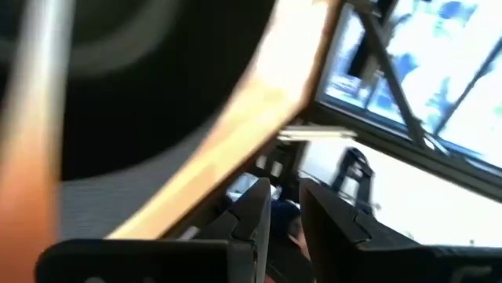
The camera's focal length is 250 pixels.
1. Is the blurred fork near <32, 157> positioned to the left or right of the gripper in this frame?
left
